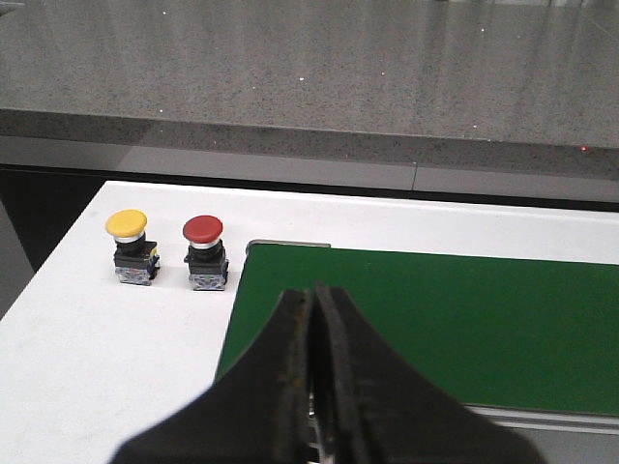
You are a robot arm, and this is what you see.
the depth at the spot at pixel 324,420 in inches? 6.7
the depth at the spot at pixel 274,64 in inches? 29.4
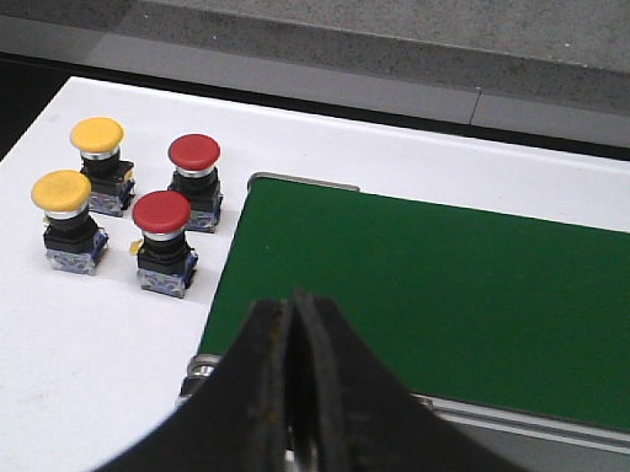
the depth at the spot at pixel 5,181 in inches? 20.0
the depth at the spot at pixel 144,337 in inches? 16.4
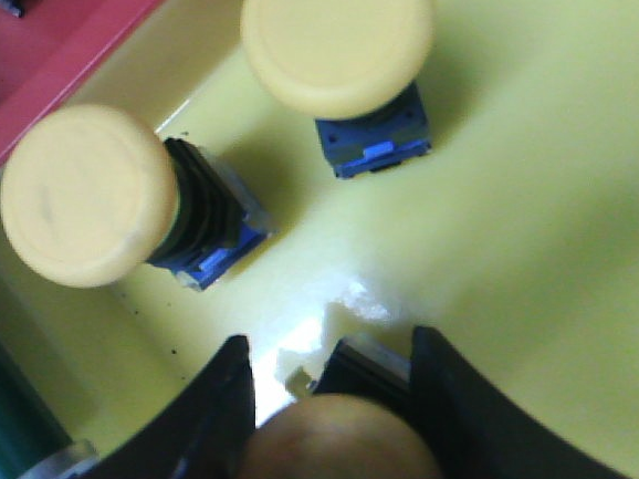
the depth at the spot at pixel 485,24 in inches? 6.8
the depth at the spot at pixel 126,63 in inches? 6.9
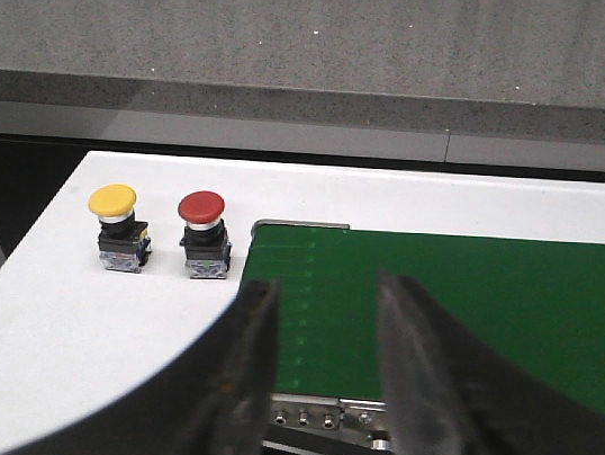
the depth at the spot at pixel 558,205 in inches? 22.9
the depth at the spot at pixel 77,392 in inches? 16.9
